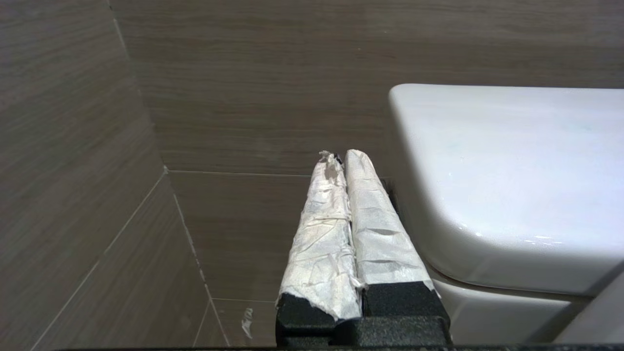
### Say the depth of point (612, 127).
21.3 cm

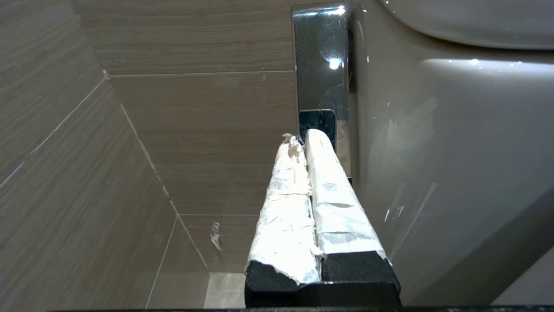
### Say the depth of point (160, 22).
30.9 cm

